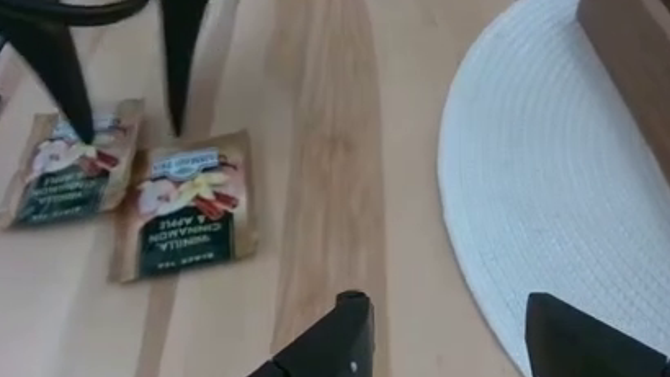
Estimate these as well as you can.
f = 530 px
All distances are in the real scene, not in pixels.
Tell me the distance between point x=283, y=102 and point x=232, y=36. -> 7.0 centimeters
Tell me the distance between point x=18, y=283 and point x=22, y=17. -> 11.1 centimeters
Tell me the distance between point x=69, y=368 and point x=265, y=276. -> 8.2 centimeters
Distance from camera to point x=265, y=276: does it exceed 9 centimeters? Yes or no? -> yes
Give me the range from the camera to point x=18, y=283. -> 24.5 centimeters
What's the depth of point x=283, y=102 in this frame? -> 29.5 centimeters
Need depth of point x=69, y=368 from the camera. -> 21.6 centimeters
